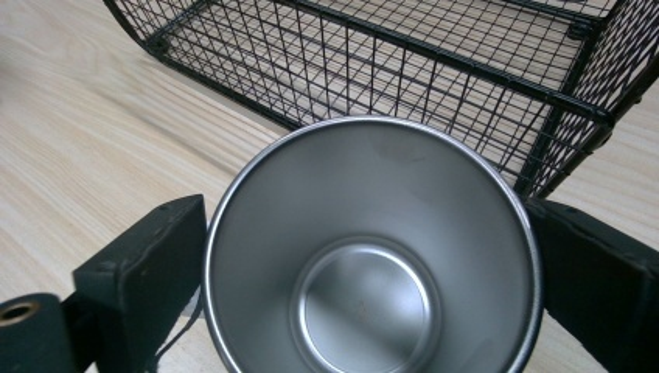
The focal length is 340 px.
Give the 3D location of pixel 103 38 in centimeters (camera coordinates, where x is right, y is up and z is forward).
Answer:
(-21.2, 13.9, 31.5)

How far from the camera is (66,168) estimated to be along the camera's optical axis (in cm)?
24.1

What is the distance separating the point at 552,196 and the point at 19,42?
471 millimetres

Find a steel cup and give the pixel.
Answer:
[370, 250]

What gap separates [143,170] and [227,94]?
3.22 inches

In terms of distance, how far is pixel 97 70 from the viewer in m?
0.29

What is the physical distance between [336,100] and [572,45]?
0.586ft

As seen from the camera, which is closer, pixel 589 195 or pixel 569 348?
pixel 569 348

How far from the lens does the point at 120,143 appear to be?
0.25 metres

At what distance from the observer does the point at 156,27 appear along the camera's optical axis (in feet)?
0.99

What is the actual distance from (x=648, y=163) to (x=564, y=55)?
0.317 ft

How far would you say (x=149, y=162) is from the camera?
9.31 inches

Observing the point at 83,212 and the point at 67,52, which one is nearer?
the point at 83,212

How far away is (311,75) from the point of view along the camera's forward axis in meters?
0.26

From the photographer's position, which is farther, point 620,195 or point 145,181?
point 145,181

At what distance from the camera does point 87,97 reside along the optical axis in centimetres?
27.7

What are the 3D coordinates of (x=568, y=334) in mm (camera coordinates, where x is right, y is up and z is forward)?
(114, -71, 159)

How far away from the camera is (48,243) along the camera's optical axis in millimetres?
212
